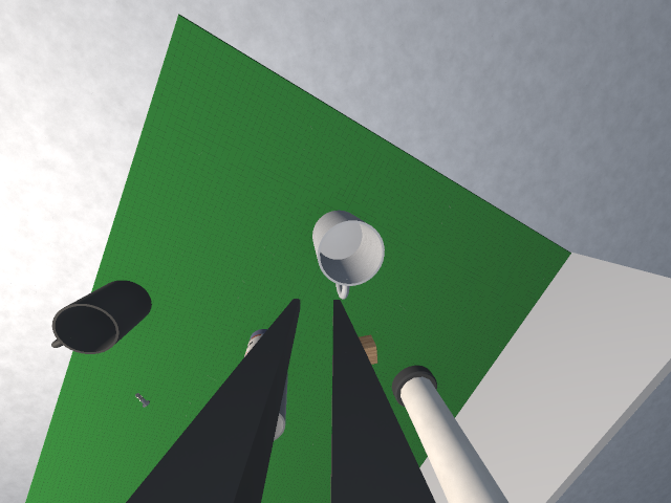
depth at the point at (x=594, y=169) (inches) = 51
the bolt located at (x=143, y=399) depth (from camera) (inches) = 17
the mug located at (x=347, y=249) z-depth (inches) = 16
distance from camera to the block located at (x=369, y=348) (inches) = 17
the point at (x=458, y=234) distance to camera (inches) = 17
the point at (x=491, y=306) observed depth (inches) = 19
measured depth of the point at (x=78, y=419) (inches) = 17
